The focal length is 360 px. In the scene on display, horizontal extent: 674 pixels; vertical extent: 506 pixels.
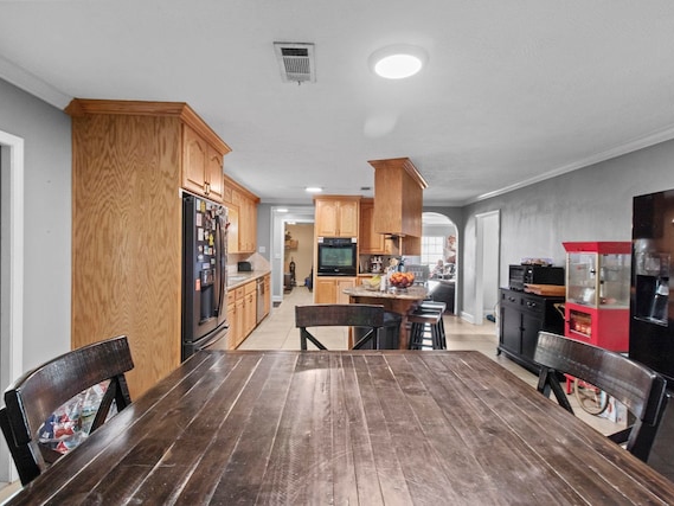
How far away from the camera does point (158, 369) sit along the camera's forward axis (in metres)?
2.46

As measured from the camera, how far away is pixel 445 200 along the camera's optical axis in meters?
6.62

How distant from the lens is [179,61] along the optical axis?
181 centimetres

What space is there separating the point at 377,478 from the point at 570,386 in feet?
11.3

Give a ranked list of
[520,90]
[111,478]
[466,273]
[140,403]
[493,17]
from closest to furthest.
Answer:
[111,478] < [140,403] < [493,17] < [520,90] < [466,273]

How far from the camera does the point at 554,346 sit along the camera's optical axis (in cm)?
137

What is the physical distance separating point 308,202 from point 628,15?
5.55 meters

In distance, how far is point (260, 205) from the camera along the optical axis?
6.73 m

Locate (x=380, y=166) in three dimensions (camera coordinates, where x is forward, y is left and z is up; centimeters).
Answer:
(387, -46, 92)

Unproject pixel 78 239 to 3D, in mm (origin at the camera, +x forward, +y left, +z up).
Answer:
(2397, 1695, 86)

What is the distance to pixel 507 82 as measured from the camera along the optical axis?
6.50 ft

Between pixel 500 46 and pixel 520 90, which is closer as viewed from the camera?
pixel 500 46

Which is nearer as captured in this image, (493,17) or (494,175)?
(493,17)

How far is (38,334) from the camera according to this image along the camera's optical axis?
7.00 feet

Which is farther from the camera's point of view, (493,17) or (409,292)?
(409,292)

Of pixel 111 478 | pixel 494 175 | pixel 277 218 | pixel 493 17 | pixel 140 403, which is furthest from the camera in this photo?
pixel 277 218

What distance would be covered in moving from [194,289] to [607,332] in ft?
11.1

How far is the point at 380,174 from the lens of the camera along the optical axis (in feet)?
12.8

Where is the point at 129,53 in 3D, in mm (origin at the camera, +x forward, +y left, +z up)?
(1741, 989, 950)

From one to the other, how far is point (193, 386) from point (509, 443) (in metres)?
0.99

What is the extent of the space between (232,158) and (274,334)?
2.78m

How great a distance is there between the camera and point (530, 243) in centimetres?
468

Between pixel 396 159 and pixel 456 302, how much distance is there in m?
4.15
